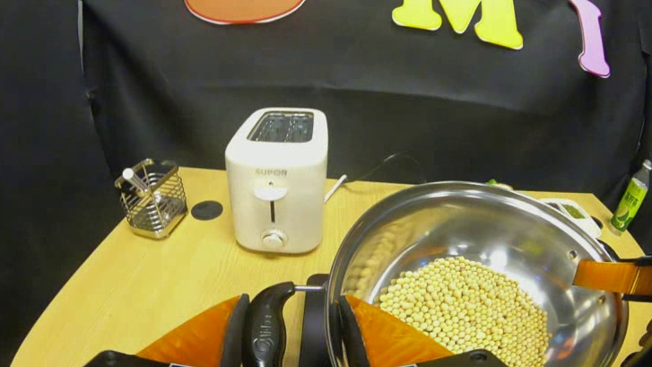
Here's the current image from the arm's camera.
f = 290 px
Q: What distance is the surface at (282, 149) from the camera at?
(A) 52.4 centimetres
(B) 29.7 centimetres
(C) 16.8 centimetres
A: (B)
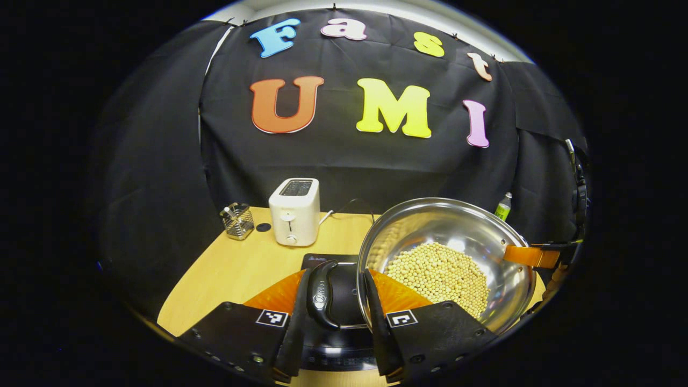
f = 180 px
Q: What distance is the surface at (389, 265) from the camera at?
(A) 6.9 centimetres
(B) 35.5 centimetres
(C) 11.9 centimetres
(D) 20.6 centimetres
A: (D)
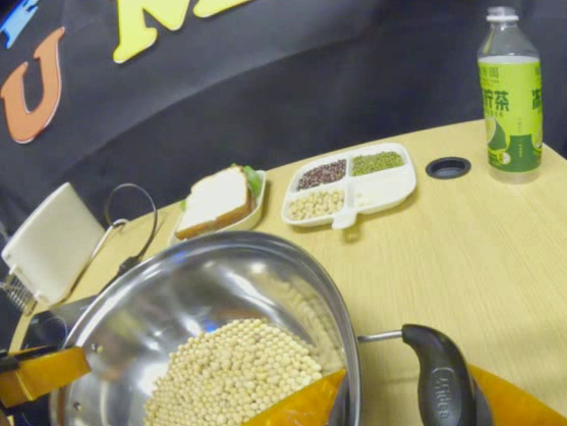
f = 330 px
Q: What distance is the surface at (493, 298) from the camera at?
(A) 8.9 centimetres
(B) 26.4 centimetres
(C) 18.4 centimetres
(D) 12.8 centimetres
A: (C)
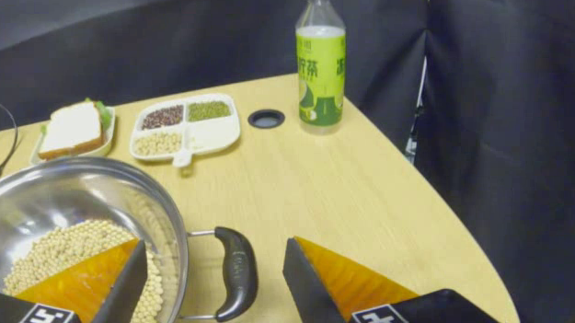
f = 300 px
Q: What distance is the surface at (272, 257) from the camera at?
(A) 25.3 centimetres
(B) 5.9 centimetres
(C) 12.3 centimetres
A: (A)
